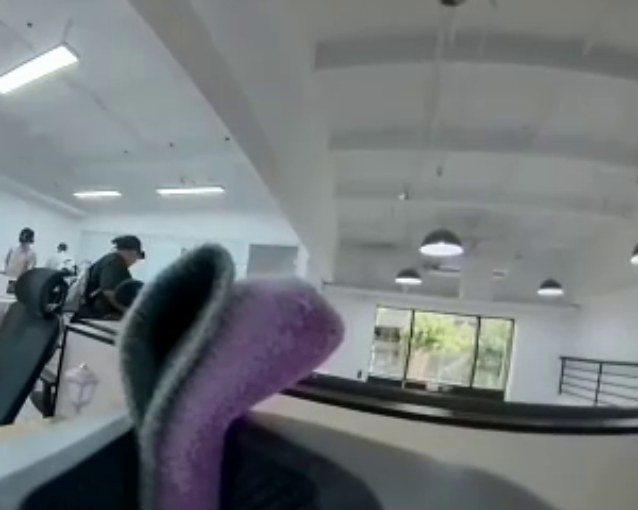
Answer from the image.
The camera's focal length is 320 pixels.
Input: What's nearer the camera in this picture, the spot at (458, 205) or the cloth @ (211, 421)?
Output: That's the cloth @ (211, 421).
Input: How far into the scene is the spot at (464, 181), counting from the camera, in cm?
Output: I'd estimate 488.5 cm.
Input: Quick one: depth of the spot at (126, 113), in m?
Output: Roughly 3.407 m from the viewpoint.
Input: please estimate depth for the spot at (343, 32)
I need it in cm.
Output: It's roughly 278.9 cm from the lens.
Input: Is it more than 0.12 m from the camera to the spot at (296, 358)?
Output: no
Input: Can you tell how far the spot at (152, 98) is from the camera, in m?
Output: The spot at (152, 98) sits about 3.254 m away.
